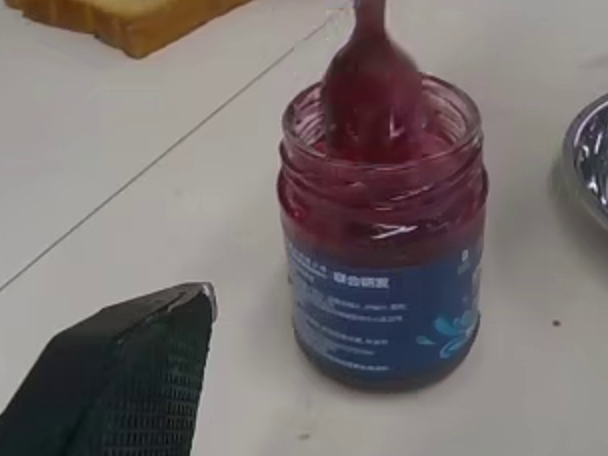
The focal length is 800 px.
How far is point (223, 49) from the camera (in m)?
0.418
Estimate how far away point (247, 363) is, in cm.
24.4
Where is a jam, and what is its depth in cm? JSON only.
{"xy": [379, 213], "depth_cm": 19.1}
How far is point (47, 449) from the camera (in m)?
0.062
